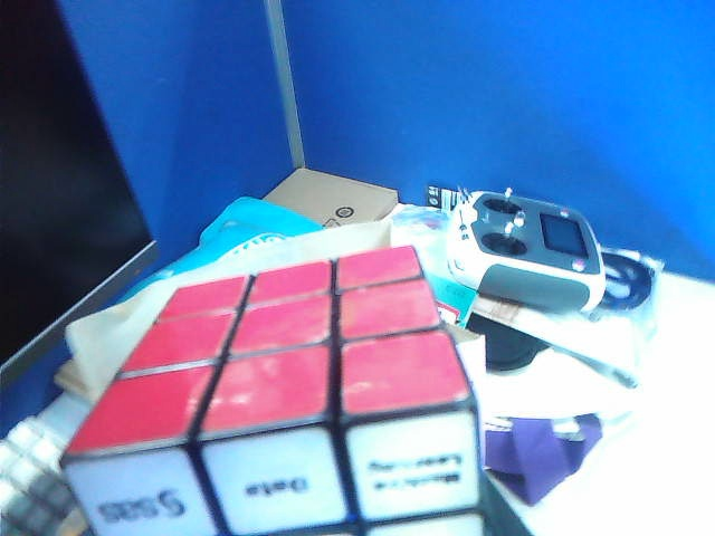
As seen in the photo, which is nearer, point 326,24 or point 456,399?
point 456,399

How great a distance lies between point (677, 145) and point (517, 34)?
0.655ft

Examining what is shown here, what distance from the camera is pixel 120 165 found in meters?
0.366

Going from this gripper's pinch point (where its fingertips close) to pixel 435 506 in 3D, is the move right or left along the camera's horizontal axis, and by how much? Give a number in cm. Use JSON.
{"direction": "right", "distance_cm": 1.9}

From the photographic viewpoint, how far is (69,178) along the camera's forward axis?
33.3 cm

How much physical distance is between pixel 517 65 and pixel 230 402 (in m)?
0.558

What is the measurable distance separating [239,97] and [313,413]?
61.5 cm

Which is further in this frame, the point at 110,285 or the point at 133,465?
the point at 110,285

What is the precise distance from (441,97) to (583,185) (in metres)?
0.196

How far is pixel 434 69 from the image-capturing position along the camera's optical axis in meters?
0.590

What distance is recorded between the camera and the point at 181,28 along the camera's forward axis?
51.4 centimetres

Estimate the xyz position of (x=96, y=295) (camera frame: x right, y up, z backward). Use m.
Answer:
(-0.198, -0.019, -0.373)

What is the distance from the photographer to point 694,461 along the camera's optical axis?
1.417ft

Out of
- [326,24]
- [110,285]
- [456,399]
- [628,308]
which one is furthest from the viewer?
[326,24]

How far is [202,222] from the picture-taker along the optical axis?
62.1 centimetres

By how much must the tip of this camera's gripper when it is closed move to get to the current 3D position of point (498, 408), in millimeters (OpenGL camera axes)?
(121, -80, -335)

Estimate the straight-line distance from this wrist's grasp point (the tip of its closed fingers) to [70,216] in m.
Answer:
0.318

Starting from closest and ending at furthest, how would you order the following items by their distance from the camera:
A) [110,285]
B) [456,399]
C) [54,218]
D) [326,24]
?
1. [456,399]
2. [54,218]
3. [110,285]
4. [326,24]

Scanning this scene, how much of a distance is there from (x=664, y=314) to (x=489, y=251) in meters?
0.222

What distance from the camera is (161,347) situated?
0.089m

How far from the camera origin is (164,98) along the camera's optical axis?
51.8 centimetres

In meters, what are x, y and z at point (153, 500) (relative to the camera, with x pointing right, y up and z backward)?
(-0.030, -0.033, -0.072)

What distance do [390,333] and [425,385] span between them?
1.3cm

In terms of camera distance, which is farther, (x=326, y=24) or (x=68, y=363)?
(x=326, y=24)

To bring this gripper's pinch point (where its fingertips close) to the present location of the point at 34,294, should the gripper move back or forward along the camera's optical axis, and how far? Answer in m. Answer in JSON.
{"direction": "forward", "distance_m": 0.235}

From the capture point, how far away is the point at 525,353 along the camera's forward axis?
0.474m

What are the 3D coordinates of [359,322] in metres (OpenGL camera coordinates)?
(-0.001, -0.009, -0.086)
